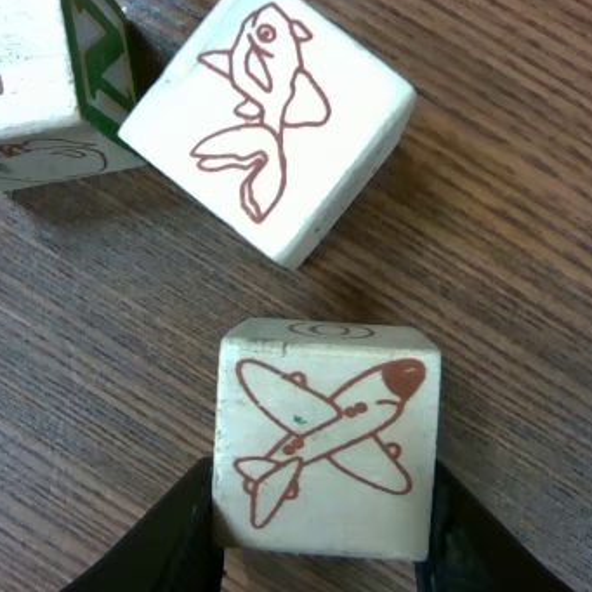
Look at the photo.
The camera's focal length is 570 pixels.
<question>Shift needed to aim at the airplane-marked cube @ 328,384, excluding any forward motion?</question>
<answer>Correction is 1 mm right and 24 mm up.</answer>
<question>Given the gripper's current pointing direction, how far ahead of the fingertips is the fish cube @ 266,122?</question>
<answer>6 mm or so.</answer>
<question>How far does the arm still need to advance before the fingertips are even with the circle @ 339,334?</question>
<answer>Around 6 mm to go.</answer>
<question>sideways and vertical correction to aim the gripper at the circle @ 339,334?</question>
<answer>3 mm right and 26 mm up.</answer>
<question>What planar move lines the claw up with the fish cube @ 266,122, no forward motion?</question>
<answer>I'd say 7 mm left and 59 mm up.</answer>
